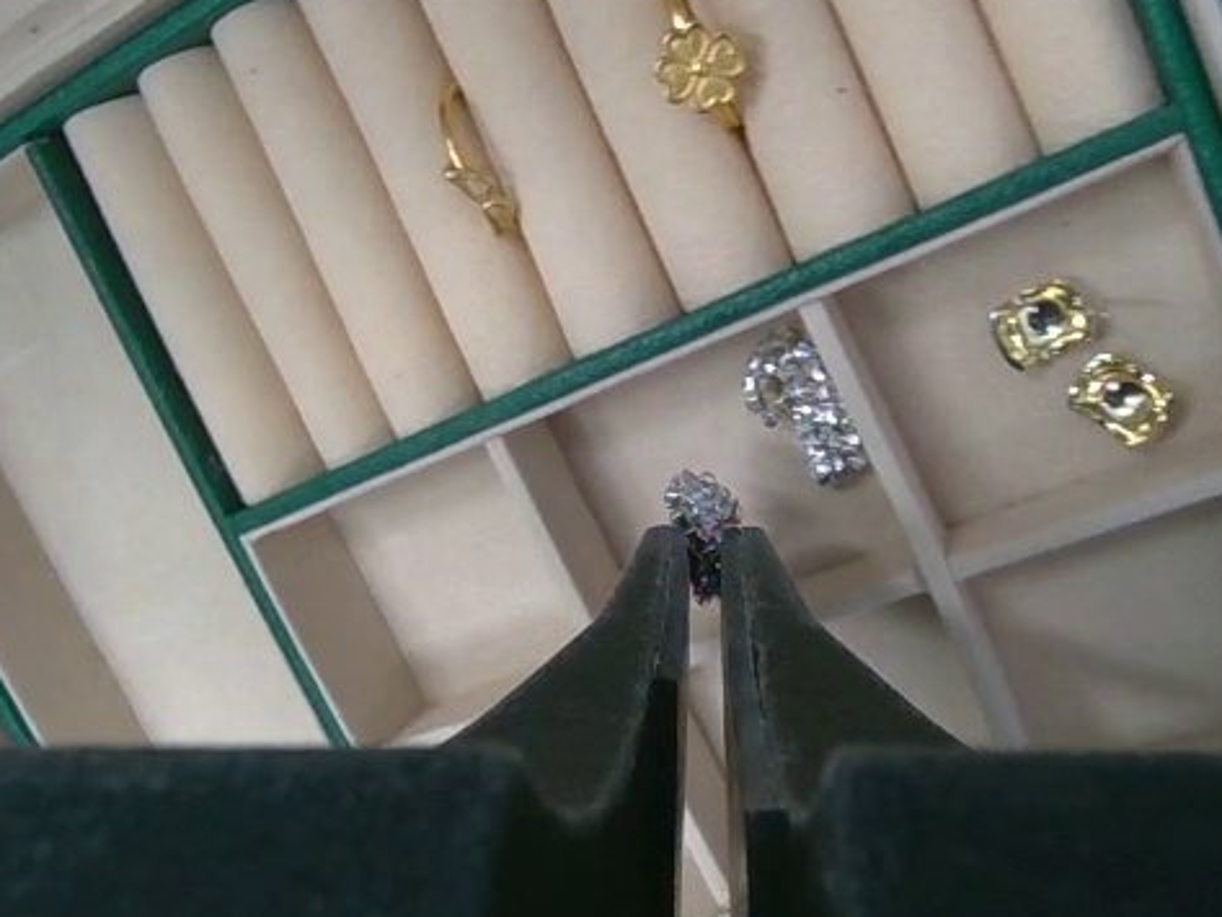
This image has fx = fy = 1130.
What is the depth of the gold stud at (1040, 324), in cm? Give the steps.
Actual span ≈ 1.2 cm
Endpoints: (998, 346), (1085, 302)
Span in pixels = sqrt((1085 - 998)^2 + (346 - 302)^2) = 97 px
Distance from the camera = focal length * actual span / span in pixels = 1130 * 1.2 / 97 = 14.0 cm
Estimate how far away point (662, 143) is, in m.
0.140
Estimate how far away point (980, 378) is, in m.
0.150
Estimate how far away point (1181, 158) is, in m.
0.125
